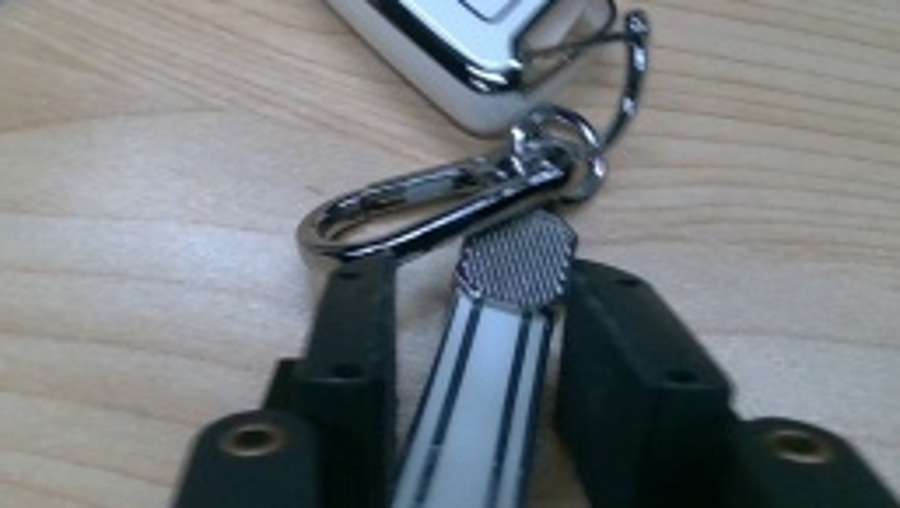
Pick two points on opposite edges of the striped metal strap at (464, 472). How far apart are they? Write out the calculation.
Actual size ~ 1.3 cm
Opposite edges: (403, 454), (524, 491)
Size in pixels = sqrt((524 - 403)**2 + (491 - 454)**2) = 127 px
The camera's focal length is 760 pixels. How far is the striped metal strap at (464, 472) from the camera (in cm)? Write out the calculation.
Distance from the camera = focal length * actual size / size in pixels = 760 * 1.3 / 127 = 7.8 cm
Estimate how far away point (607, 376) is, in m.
0.080
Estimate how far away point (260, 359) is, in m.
0.113
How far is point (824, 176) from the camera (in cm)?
13.1
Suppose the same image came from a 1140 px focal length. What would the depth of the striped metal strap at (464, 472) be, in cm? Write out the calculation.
Distance from the camera = focal length * actual size / size in pixels = 1140 * 1.3 / 127 = 11.7 cm
